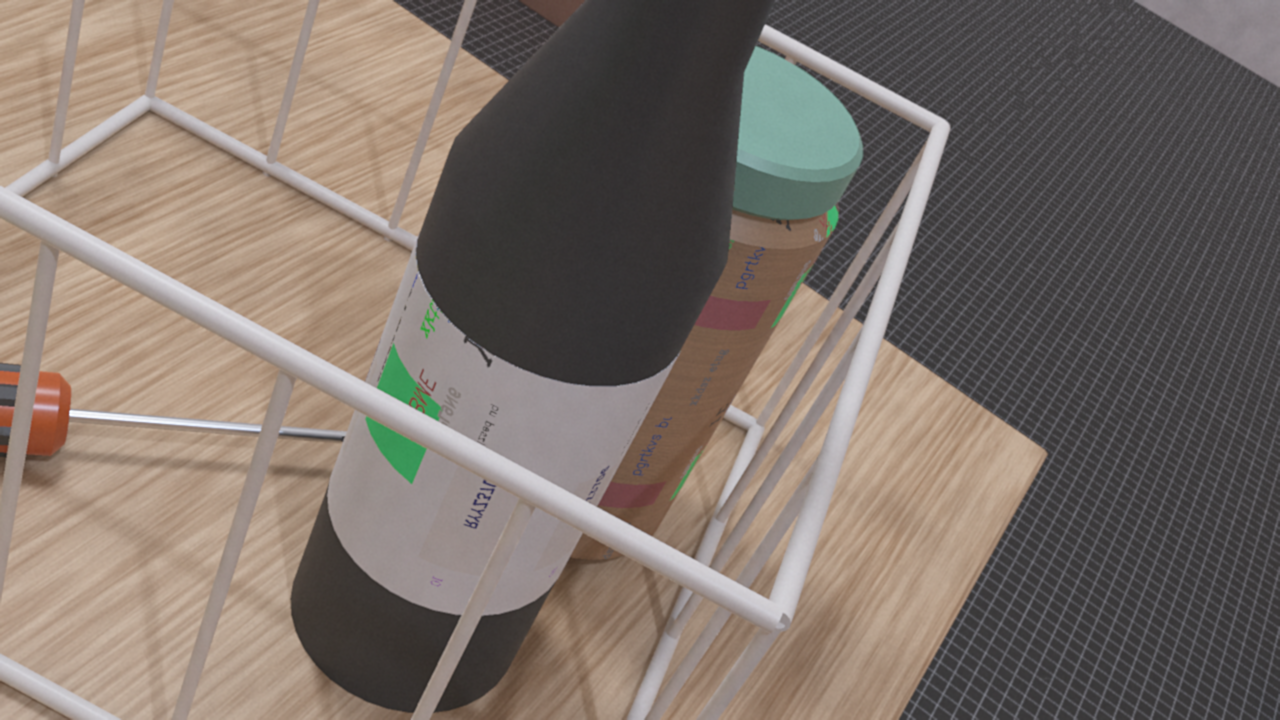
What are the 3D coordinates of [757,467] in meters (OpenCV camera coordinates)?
(0.034, 0.031, 0.422)

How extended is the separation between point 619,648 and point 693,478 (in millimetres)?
77

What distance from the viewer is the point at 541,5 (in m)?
2.090

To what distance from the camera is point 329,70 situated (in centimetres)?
54.5

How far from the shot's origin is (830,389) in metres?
0.337

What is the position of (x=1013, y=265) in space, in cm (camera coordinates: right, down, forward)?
(53.8, -13.6, 209.4)

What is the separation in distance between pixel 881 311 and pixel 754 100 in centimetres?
6.1

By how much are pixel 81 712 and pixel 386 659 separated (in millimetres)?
67

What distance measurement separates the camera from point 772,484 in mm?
357

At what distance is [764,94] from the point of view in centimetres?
34.7

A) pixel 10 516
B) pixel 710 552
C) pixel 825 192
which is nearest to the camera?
pixel 10 516

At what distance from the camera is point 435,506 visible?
309mm

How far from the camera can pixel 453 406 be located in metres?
0.293

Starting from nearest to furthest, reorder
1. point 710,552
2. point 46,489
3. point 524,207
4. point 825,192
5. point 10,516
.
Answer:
point 524,207, point 10,516, point 825,192, point 46,489, point 710,552

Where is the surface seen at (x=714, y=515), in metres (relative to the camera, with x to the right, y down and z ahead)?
(0.023, 0.047, 0.440)

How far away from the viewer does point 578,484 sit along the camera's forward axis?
1.017ft

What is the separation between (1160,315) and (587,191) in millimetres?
2045

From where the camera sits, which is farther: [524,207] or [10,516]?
[10,516]

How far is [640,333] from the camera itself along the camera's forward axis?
28.0 cm

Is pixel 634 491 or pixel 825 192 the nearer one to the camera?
pixel 825 192

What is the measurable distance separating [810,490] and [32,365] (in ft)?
0.469

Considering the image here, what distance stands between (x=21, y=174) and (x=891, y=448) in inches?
11.64

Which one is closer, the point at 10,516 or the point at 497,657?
the point at 10,516
